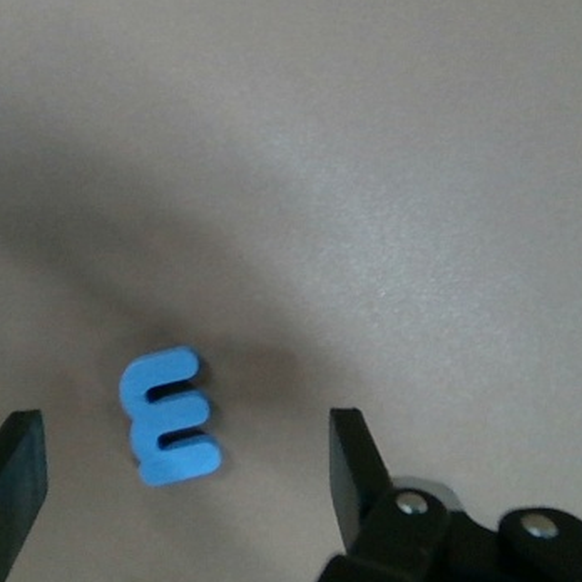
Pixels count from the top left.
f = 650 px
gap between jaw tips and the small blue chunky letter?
It measures 2 centimeters.
